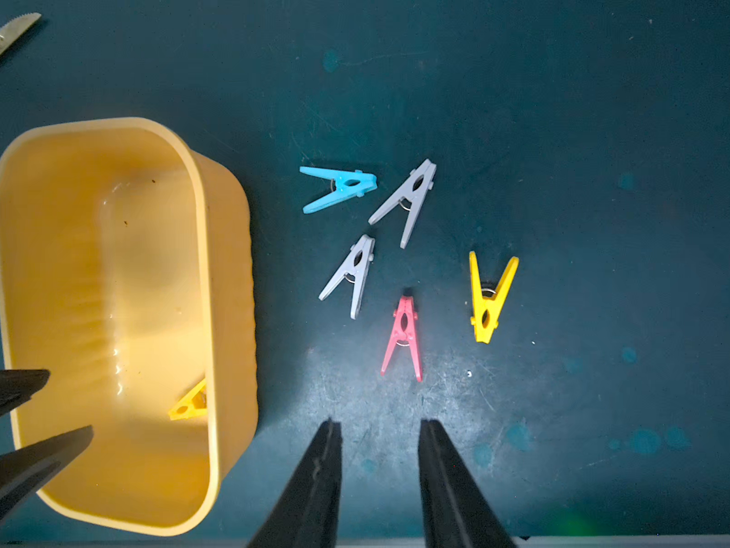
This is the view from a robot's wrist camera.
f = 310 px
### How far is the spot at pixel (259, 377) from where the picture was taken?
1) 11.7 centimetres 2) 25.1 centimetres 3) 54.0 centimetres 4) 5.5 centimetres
2)

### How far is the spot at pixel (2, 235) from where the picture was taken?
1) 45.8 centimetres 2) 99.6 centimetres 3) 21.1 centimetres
3)

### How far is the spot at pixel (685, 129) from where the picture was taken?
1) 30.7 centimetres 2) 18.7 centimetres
2)

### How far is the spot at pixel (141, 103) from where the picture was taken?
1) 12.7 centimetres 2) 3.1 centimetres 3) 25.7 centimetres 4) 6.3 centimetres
3)

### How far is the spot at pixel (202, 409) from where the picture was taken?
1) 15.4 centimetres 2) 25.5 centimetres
2)

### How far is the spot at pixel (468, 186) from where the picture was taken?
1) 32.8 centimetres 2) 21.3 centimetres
2)

